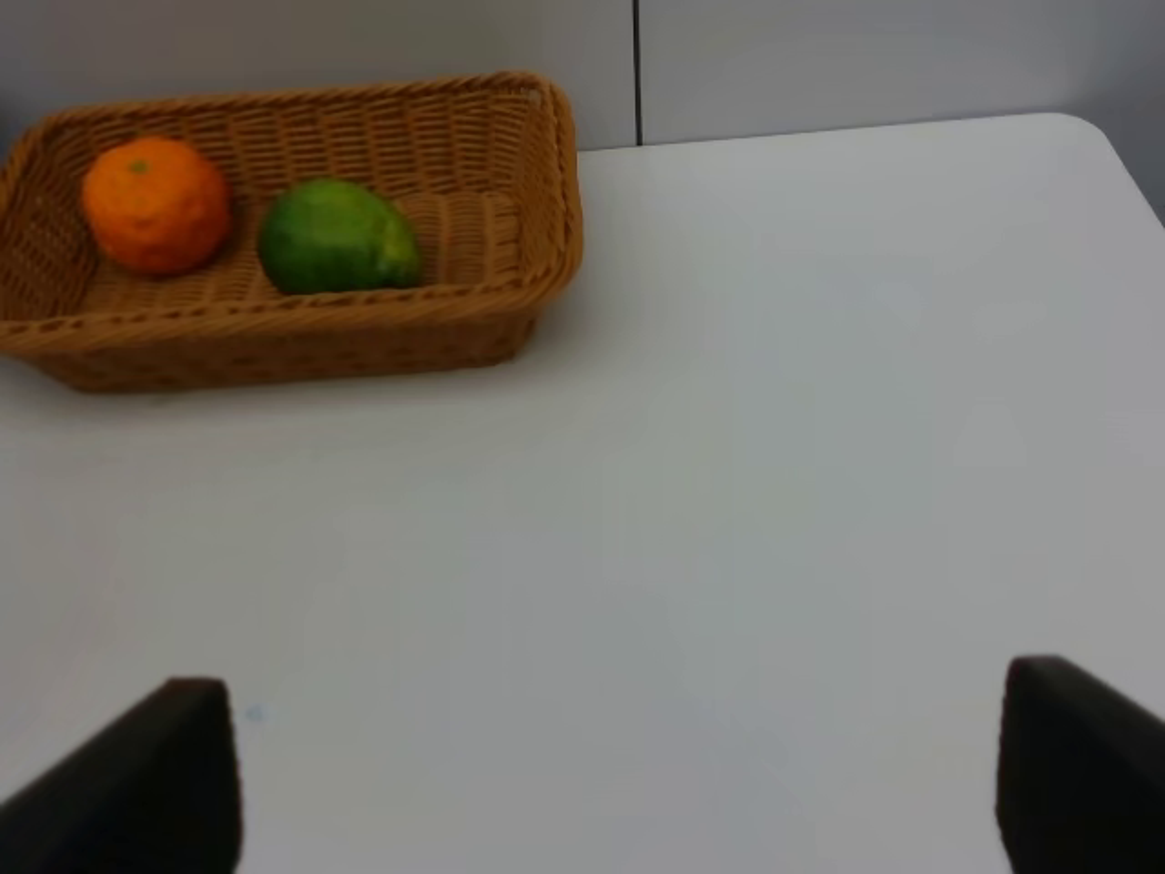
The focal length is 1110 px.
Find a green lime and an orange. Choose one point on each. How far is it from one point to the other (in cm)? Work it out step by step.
Green lime: pixel (334, 235), depth: about 54.7 cm
Orange: pixel (155, 201), depth: about 57.8 cm
Offset across the image: about 10.1 cm
Depth offset = 57.8 - 54.7 = 3.1 cm
Distance = sqrt(offset across the image^2 + depth offset^2) = sqrt(10.1^2 + 3.1^2) = 10.6 cm
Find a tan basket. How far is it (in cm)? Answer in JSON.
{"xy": [470, 153], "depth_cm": 66.1}
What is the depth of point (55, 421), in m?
0.554
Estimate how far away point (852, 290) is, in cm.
59.8
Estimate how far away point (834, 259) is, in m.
0.617
